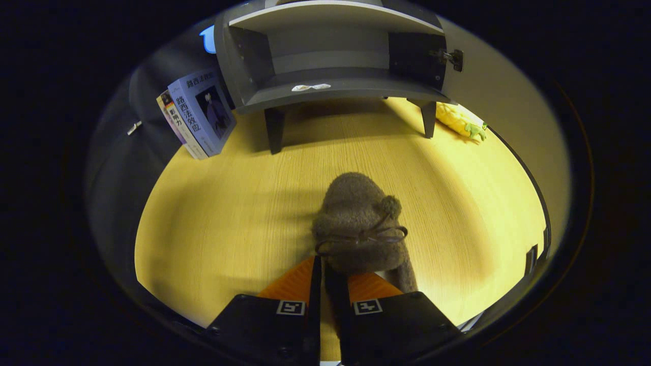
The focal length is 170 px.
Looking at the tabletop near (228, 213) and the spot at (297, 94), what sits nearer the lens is the spot at (297, 94).
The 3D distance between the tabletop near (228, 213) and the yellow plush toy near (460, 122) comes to 53.5 centimetres.
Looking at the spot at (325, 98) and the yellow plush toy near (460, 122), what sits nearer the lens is the spot at (325, 98).
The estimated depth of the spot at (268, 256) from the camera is 19.0 centimetres.
